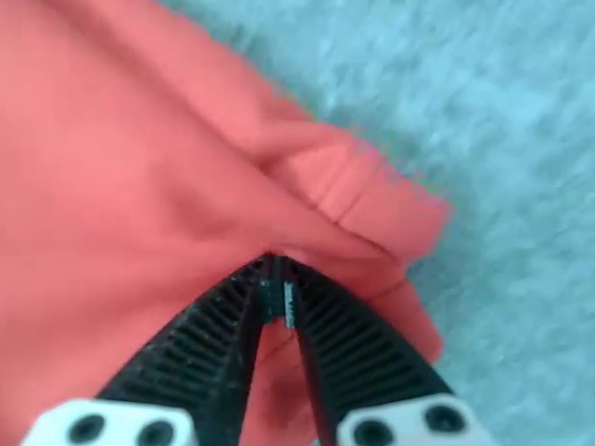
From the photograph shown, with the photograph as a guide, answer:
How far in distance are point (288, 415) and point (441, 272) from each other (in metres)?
0.07

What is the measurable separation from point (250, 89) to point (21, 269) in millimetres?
85

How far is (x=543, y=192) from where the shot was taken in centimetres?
11.1

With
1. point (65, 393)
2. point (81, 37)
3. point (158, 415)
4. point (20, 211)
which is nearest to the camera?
point (158, 415)

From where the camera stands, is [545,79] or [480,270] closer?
[545,79]

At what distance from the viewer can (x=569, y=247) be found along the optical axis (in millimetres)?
117

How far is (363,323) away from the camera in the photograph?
0.10 meters

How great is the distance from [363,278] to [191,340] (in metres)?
0.05

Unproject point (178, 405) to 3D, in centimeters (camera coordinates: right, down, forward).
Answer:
(-2.2, 3.3, 8.1)

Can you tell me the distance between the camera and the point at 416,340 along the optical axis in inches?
5.03

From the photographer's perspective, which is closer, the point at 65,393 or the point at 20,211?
the point at 20,211

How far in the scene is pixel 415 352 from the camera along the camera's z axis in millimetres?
91

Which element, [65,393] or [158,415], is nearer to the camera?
[158,415]

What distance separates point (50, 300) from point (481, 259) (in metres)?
0.12

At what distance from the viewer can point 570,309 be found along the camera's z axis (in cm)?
12.7

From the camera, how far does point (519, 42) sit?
95 millimetres

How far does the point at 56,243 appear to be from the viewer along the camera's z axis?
0.12m

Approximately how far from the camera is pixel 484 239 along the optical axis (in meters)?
0.12

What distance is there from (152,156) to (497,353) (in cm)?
11.4

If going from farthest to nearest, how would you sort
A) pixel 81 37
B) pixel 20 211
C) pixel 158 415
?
pixel 20 211 > pixel 81 37 > pixel 158 415

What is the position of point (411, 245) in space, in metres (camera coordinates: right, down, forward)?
(0.030, 0.006, 0.116)

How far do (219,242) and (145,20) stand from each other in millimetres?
56

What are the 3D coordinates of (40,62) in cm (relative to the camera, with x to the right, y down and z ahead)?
(-5.7, -3.6, 9.9)
